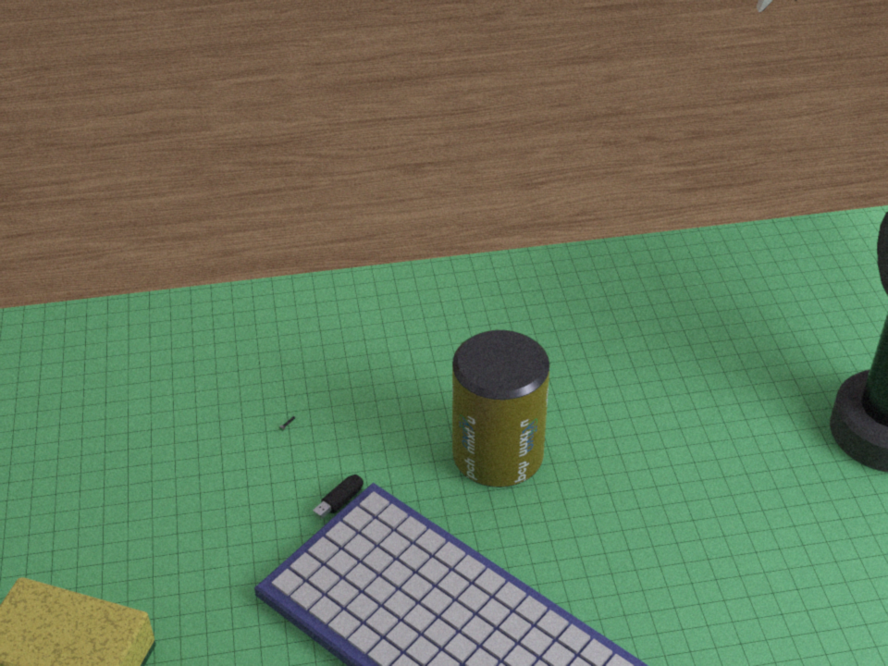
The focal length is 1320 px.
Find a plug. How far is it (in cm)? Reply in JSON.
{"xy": [339, 496], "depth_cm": 102.8}
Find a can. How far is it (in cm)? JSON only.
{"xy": [499, 407], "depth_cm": 98.0}
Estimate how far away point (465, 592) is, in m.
0.957
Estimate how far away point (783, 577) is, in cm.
98.5
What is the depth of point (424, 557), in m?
0.980
